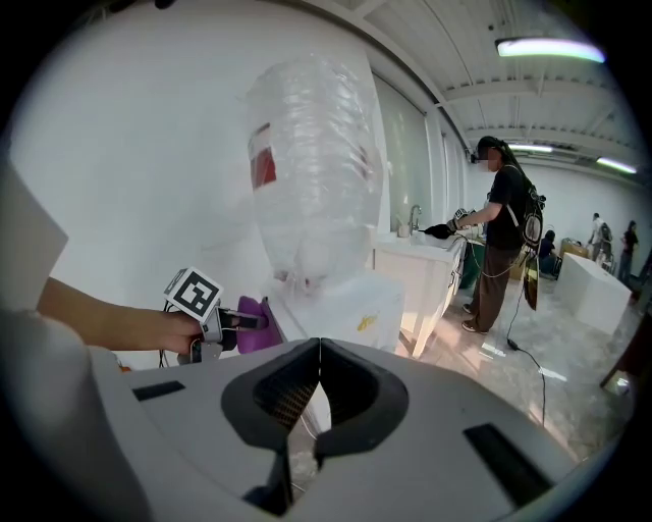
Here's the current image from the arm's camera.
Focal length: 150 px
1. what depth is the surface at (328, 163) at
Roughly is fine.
Around 21 cm.
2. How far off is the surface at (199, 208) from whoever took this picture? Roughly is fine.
47 cm from the camera.
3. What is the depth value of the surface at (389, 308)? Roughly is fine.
31 cm from the camera.
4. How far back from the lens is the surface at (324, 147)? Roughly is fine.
20 cm.
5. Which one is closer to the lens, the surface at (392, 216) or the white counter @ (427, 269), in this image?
Going with the white counter @ (427, 269).
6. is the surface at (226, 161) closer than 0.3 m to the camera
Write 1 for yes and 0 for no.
0
